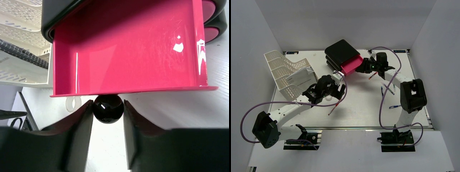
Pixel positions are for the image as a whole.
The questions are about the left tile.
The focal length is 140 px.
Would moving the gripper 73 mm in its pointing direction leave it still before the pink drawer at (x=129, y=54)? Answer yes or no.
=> No.
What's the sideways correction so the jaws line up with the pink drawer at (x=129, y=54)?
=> Right: 21 mm.
